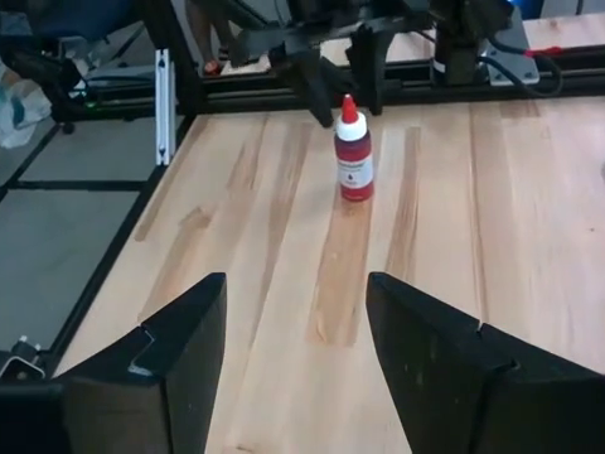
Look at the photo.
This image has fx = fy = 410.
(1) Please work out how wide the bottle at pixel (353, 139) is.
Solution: 3.4 cm
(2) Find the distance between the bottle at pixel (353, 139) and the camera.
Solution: 38.1 cm
